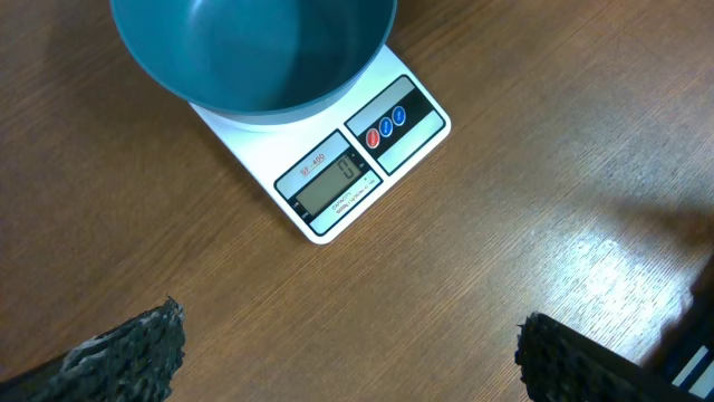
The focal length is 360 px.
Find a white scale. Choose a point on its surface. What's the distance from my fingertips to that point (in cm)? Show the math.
Where the fingertips would meet: pixel (354, 330), depth ≈ 9.5 cm
White scale: pixel (328, 160), depth ≈ 28.5 cm
Ahead = object depth - fingertip depth = 28.5 - 9.5 = 19.0 cm
Right of the fingertips ≈ -2.2 cm
Down from the fingertips ≈ -6.6 cm
Straight-line distance = sqrt(ahead^2 + right^2 + down^2) = sqrt(19.0^2 + (-2.2)^2 + (-6.6)^2) = 20.2 cm
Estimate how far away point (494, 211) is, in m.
0.31
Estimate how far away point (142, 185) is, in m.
0.29
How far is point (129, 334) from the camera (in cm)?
7.5
